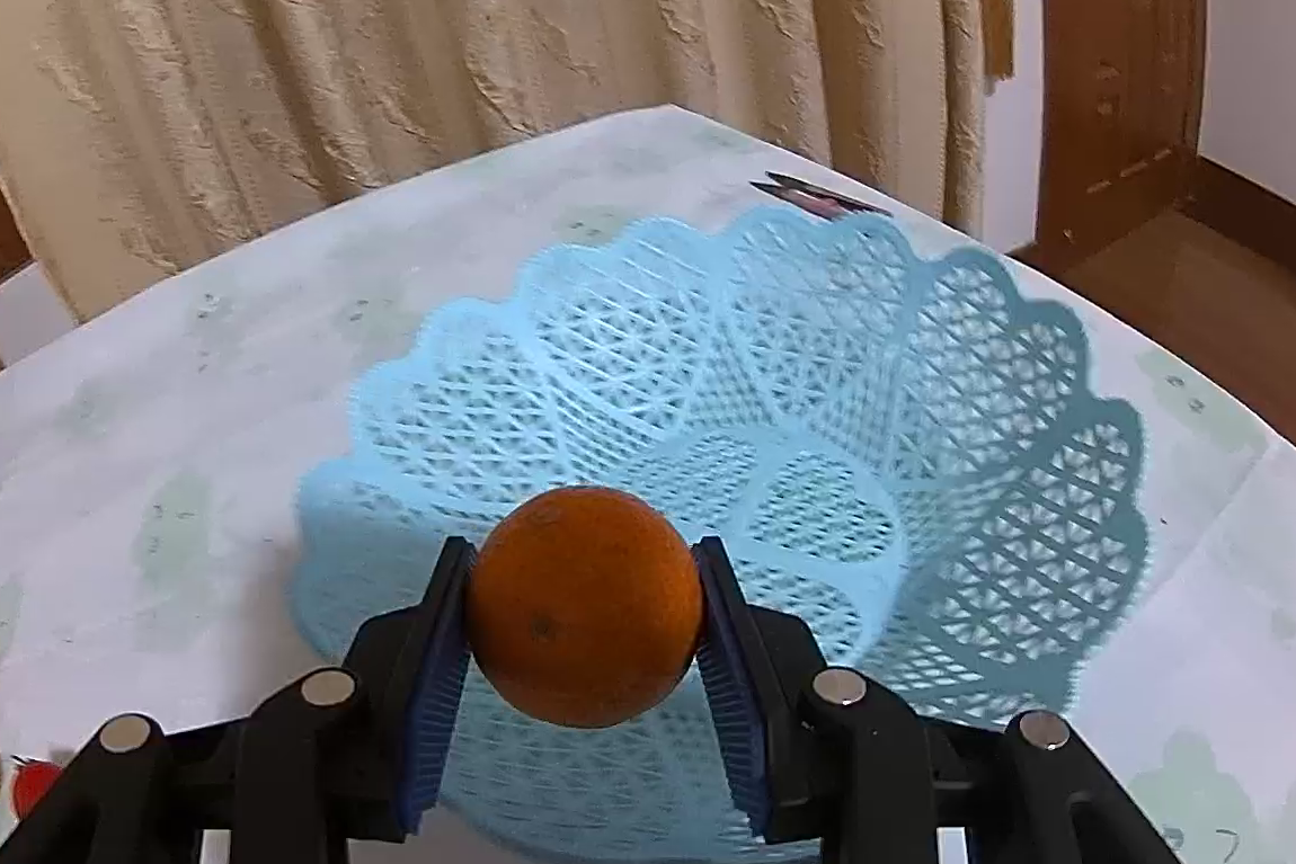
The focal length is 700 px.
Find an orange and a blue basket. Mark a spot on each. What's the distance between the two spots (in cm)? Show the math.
Orange: pixel (582, 599), depth ≈ 9.7 cm
Blue basket: pixel (907, 466), depth ≈ 19.3 cm
Offset in the image plane ≈ 10.0 cm
Depth offset = 19.3 − 9.7 = 9.6 cm
Distance = √(offset in the image plane² + depth offset²) = √(10.0² + 9.6²) = 13.9 cm
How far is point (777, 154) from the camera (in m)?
0.413
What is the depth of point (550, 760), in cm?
13.0
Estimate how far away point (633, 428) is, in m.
0.236
